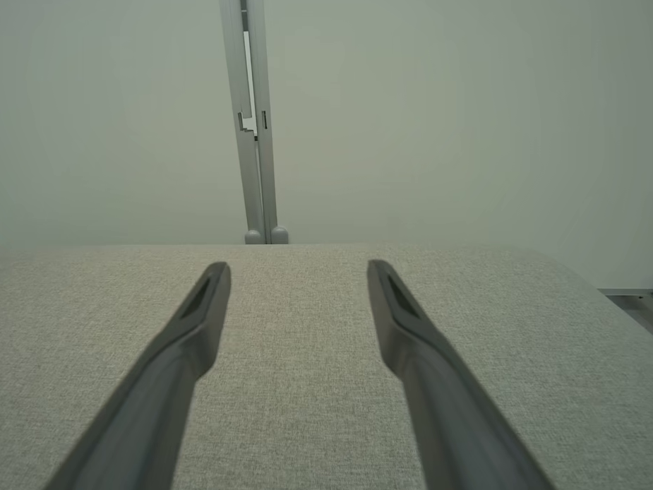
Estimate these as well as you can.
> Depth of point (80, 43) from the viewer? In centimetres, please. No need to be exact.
59 centimetres
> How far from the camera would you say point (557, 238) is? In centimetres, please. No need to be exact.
81 centimetres
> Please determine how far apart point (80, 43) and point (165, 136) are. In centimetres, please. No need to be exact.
22 centimetres
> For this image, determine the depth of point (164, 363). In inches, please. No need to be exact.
3 inches
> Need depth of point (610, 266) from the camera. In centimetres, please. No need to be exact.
85 centimetres
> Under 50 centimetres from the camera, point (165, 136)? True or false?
False
